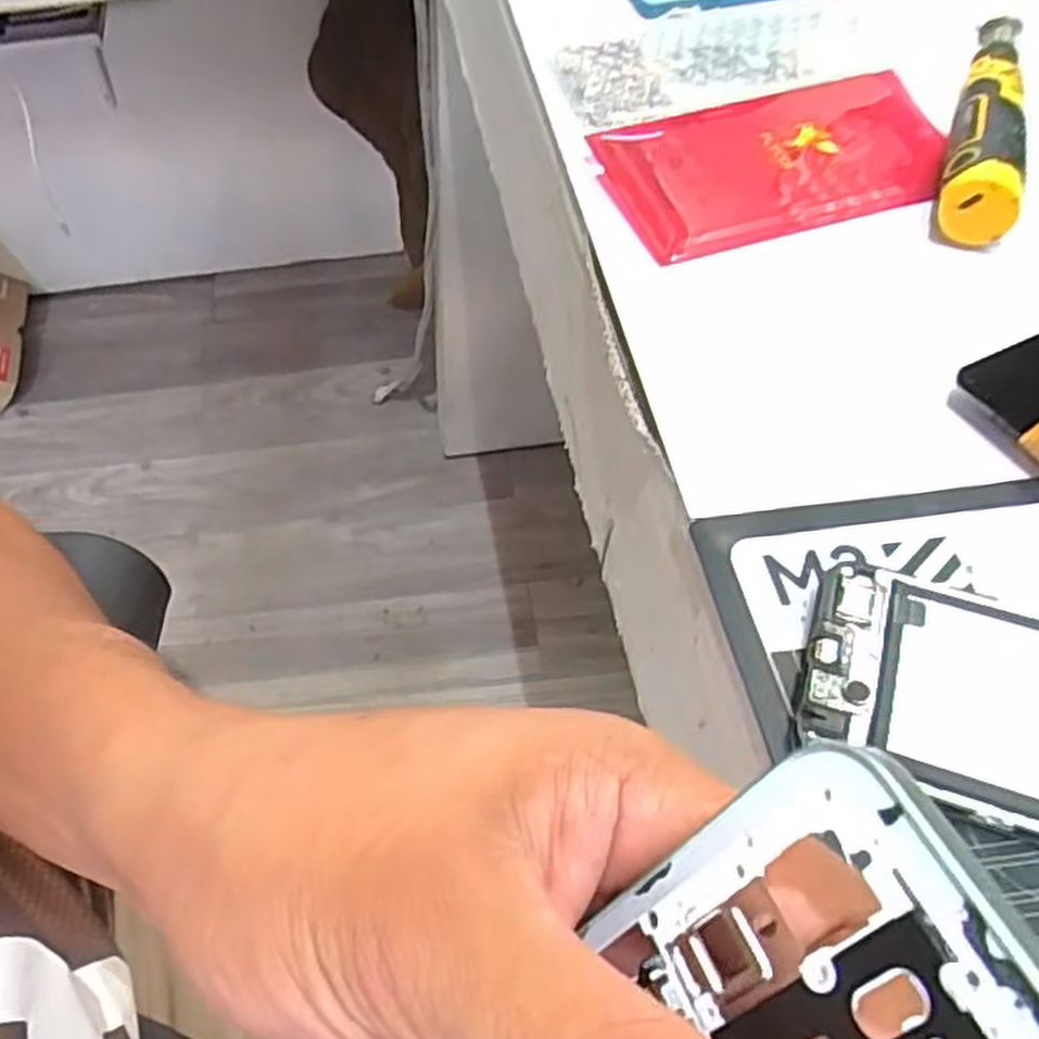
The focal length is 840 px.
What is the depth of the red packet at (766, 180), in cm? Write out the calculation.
Opposite edges: (614, 207), (941, 132)
Physical span across the view ~ 15.6 cm
Span in pixels = sqrt((941 - 614)**2 + (207 - 132)**2) = 335 px
Depth = focal length * physical span / span in pixels = 840 * 15.6 / 335 = 39.1 cm
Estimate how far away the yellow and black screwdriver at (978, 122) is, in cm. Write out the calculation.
Opposite edges: (1015, 19), (967, 250)
Physical span across the view ~ 10.7 cm
Span in pixels = sqrt((1015 - 967)**2 + (250 - 19)**2) = 236 px
Depth = focal length * physical span / span in pixels = 840 * 10.7 / 236 = 38.1 cm
